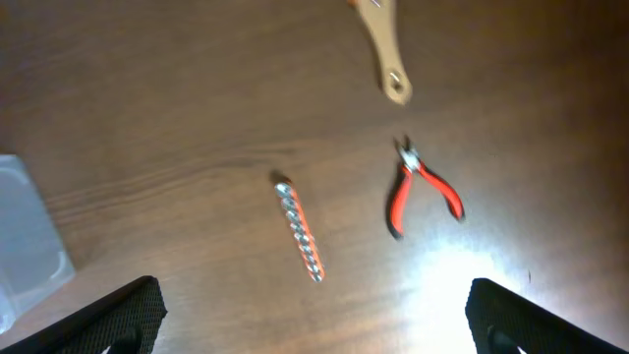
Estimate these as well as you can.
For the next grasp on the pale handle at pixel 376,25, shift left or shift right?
Right
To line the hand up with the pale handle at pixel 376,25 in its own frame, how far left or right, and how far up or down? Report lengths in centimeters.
Right 6 cm and up 8 cm
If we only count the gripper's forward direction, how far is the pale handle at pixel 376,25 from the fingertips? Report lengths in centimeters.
28 cm
